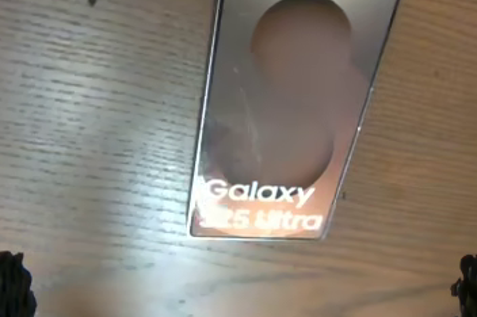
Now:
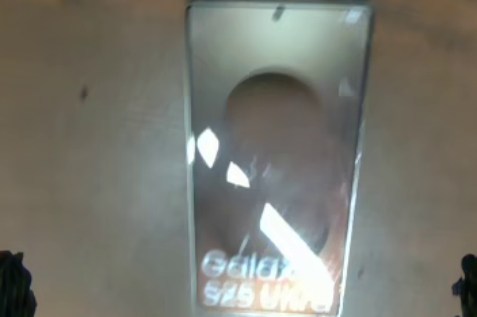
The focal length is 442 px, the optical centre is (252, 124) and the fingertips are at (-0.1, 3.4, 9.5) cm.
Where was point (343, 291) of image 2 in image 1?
[331, 215]
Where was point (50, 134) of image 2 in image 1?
[44, 46]
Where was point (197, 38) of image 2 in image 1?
out of view
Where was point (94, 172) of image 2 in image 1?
[93, 90]
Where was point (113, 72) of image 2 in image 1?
out of view
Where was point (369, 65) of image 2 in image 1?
[399, 1]
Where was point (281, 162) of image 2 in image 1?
[301, 91]
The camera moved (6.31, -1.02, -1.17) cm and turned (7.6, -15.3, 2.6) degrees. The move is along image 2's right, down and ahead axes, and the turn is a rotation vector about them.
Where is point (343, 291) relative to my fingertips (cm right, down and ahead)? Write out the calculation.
Match in image 1: (331, 215)
Lens distortion: small
Corrected for the turn = (331, 215) rotated by (-7.6, 15.3, -2.6) degrees = (475, 283)
Disparity in x = 475 − 343 = 132 px
Pixels from centre = 475 − 252 = 223 px
Depth = (focal length × move right − pixels from centre × move ahead) ÷ disparity = (442 × 6.31 − 223 × (-1.17)) ÷ 132 = (2789.02 − (-260.91)) ÷ 132 = 3049.93 ÷ 132 = 23.1 cm
Right of the camera = (x − centre x) × depth ÷ focal length = (343 − 252) × 23.1 ÷ 442 = 4.8 cm
Down from the camera = (y − centre y) × depth ÷ focal length = (291 − 124) × 23.1 ÷ 442 = 8.7 cm
Offset = (right, down, depth) − fingertips = (4.8, 8.7, 23.1) − (-0.1, 3.4, 9.5) = (4.9, 5.3, 13.6) cm
Between the fingers? no
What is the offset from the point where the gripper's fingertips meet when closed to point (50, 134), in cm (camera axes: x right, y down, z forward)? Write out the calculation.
Match in image 1: (44, 46)
Lens distortion: small
Corrected for the turn = (44, 46) rotated by (-7.6, 15.3, -2.6) degrees = (175, 116)
Disparity in x = 175 − 50 = 125 px
Pixels from centre = 175 − 252 = -77 px
Depth = (focal length × move right − pixels from centre × move ahead) ÷ disparity = (442 × 6.31 − (-77) × (-1.17)) ÷ 125 = (2789.02 − 90.09) ÷ 125 = 2698.93 ÷ 125 = 21.6 cm
Right of the camera = (x − centre x) × depth ÷ focal length = (50 − 252) × 21.6 ÷ 442 = -9.9 cm
Down from the camera = (y − centre y) × depth ÷ focal length = (134 − 124) × 21.6 ÷ 442 = 0.5 cm
Offset = (right, down, depth) − fingertips = (-9.9, 0.5, 21.6) − (-0.1, 3.4, 9.5) = (-9.8, -2.9, 12.1) cm
Between the fingers? no
